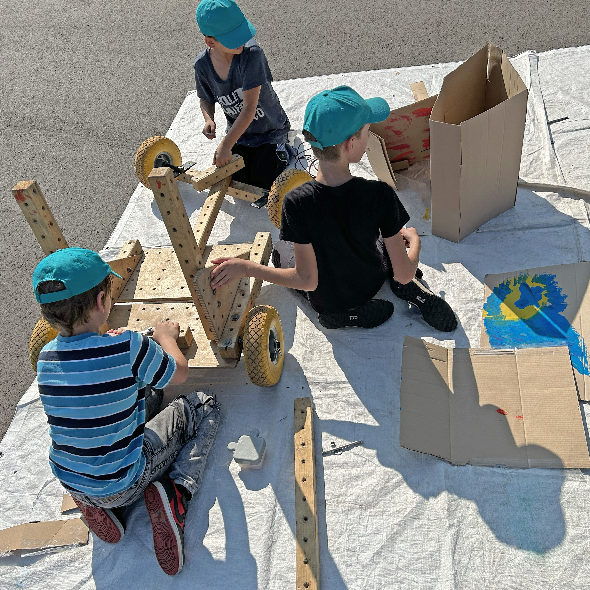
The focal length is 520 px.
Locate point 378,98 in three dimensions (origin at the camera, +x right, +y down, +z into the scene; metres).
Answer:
(0.34, -0.79, 2.09)

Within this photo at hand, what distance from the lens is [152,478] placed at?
206 centimetres

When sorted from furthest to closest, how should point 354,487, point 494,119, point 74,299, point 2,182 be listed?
point 2,182 → point 494,119 → point 354,487 → point 74,299

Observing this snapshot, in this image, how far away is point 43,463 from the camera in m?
2.35

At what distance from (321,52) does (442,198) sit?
2633mm

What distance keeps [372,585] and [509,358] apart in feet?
3.55

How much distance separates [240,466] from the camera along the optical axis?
7.23 feet

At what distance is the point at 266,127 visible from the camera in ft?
11.0

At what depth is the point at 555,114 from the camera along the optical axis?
11.2 feet

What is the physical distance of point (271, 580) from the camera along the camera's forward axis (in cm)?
188

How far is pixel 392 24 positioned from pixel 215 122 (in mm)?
2048

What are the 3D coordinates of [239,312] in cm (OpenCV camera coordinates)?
(-27, 9, 256)

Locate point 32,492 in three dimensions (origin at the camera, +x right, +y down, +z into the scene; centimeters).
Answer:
(-115, 87, 227)

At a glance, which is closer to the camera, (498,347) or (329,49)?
(498,347)

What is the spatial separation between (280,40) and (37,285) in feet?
13.5

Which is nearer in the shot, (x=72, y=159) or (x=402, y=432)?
(x=402, y=432)

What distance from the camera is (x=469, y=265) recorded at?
274 centimetres

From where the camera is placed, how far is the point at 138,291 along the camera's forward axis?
9.20ft

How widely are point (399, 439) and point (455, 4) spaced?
4384 mm

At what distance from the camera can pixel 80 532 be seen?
210 centimetres

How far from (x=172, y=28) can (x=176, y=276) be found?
3999 millimetres

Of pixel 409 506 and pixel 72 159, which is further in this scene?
pixel 72 159

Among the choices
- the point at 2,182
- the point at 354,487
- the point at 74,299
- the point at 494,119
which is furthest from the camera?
the point at 2,182
